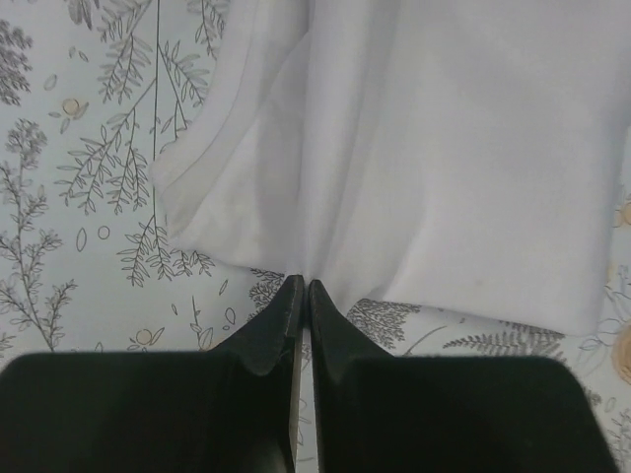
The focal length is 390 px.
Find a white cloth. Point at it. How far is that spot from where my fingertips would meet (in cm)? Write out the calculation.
Where the fingertips would meet: at (304, 286), depth ~ 14.9 cm
White cloth: at (415, 152), depth ~ 19.1 cm
Forward = object depth - fingertip depth = 19.1 - 14.9 = 4.2 cm
Right of the fingertips ~ 5.5 cm
Down from the fingertips ~ -6.1 cm
Total distance = sqrt(forward**2 + right**2 + down**2) = sqrt(4.2**2 + 5.5**2 + (-6.1)**2) = 9.2 cm
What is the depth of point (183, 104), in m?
0.188
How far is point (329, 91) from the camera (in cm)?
15.1
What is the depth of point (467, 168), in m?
0.193
